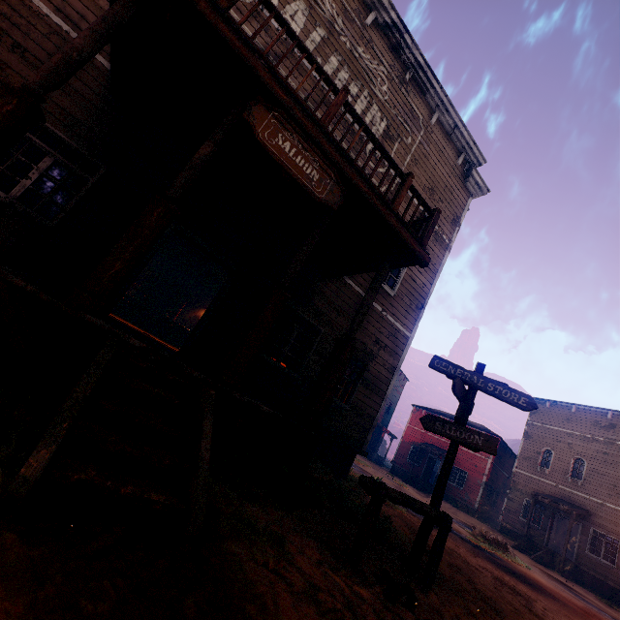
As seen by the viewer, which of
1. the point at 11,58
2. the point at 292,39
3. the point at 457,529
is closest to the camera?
the point at 292,39

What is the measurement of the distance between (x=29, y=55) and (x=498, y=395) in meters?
9.87

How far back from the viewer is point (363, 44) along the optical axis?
936 centimetres

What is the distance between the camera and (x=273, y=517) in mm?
3629

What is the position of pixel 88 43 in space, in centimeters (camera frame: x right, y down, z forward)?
(-254, -306, 355)

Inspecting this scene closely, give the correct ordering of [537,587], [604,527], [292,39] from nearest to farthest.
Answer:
[292,39] < [537,587] < [604,527]

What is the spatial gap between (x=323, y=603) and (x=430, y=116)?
13.3 m

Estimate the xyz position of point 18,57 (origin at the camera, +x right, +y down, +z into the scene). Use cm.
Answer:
(-495, -429, 527)

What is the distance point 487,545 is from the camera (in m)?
12.0

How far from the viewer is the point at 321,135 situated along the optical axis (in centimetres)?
462

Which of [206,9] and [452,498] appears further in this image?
[452,498]

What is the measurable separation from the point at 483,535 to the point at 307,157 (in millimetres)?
16836

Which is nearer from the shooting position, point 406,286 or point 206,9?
point 206,9

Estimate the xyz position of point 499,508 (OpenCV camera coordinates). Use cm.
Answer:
(1780, 1862, 2914)

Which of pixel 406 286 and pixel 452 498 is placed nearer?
pixel 406 286

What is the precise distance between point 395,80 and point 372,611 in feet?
41.7

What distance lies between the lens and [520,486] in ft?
77.8

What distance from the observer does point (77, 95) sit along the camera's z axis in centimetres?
570

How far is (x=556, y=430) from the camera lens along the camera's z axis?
78.2ft

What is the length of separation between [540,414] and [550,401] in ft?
4.35

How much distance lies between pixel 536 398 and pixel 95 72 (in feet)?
108

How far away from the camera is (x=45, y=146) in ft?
17.8

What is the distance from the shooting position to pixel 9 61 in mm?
5191
